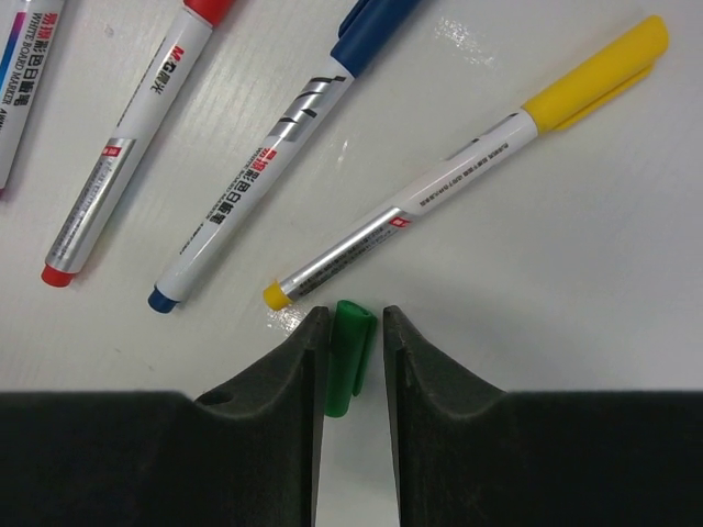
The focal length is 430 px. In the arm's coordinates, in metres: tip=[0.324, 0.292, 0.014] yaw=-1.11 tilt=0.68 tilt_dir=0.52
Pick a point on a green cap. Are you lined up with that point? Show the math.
Green cap: at (355, 323)
Spot straight below the gripper: (355, 315)
Error right in the image ≈ 0.001 m
Error up in the image ≈ 0.000 m
Image right, in the arm's axes = (cos(yaw), sin(yaw)) = (cos(-1.11), sin(-1.11)) = (0.445, -0.896)
Image up, in the arm's axes = (-sin(yaw), cos(yaw)) = (0.896, 0.445)
Move = error right × image right + error up × image up = 0.001 × (0.445, -0.896) + 0.000 × (0.896, 0.445) = (0.000, -0.001) m
Target = tip + move = (0.324, 0.292) + (0.000, -0.001) = (0.324, 0.291) m
Distance to move = √(0.000² + (-0.001)²) = 0.001 m
Lined up (within 0.02 m)? 0.001 < 0.02, so yes
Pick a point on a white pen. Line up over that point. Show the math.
White pen: at (33, 22)
Spot straight below the gripper: (355, 315)
Error right in the image ≈ -0.092 m
Error up in the image ≈ 0.091 m
Image right, in the arm's axes = (cos(yaw), sin(yaw)) = (cos(-1.11), sin(-1.11)) = (0.445, -0.896)
Image up, in the arm's axes = (-sin(yaw), cos(yaw)) = (0.896, 0.445)
Move = error right × image right + error up × image up = -0.092 × (0.445, -0.896) + 0.091 × (0.896, 0.445) = (0.041, 0.123) m
Target = tip + move = (0.324, 0.292) + (0.041, 0.123) = (0.365, 0.415) m
Distance to move = √(0.041² + 0.123²) = 0.130 m
Lined up before the move (within 0.02 m)? 0.130 ≥ 0.02, so no
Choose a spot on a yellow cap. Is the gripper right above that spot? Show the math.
Yellow cap: at (621, 65)
Spot straight below the gripper: (355, 315)
Error right in the image ≈ 0.077 m
Error up in the image ≈ 0.078 m
Image right, in the arm's axes = (cos(yaw), sin(yaw)) = (cos(-1.11), sin(-1.11)) = (0.445, -0.896)
Image up, in the arm's axes = (-sin(yaw), cos(yaw)) = (0.896, 0.445)
Move = error right × image right + error up × image up = 0.077 × (0.445, -0.896) + 0.078 × (0.896, 0.445) = (0.104, -0.034) m
Target = tip + move = (0.324, 0.292) + (0.104, -0.034) = (0.428, 0.258) m
Distance to move = √(0.104² + (-0.034)²) = 0.109 m
Lined up (within 0.02 m)? 0.109 ≥ 0.02, so no
